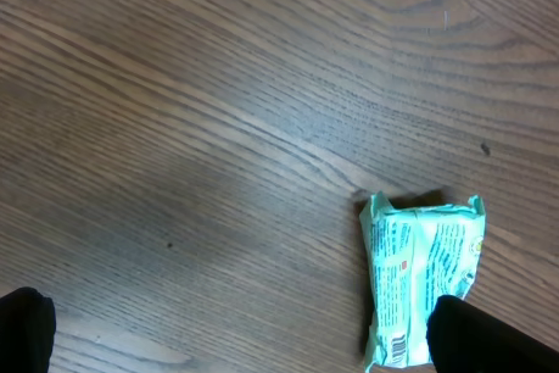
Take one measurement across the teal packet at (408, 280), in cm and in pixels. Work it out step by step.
Physical size ≈ 6.6 cm
Opposite edges: (372, 282), (474, 278)
Size in pixels = √((474 - 372)² + (282 - 278)²) = 102 px
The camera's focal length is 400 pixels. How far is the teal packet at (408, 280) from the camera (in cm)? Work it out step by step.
Depth = focal length · physical size / size in pixels = 400 · 6.6 / 102 = 25.9 cm
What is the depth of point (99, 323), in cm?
25.7
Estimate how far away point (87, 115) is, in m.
0.240
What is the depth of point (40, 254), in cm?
24.8
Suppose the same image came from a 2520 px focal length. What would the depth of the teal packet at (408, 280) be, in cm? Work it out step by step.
Depth = focal length · physical size / size in pixels = 2520 · 6.6 / 102 = 163.1 cm
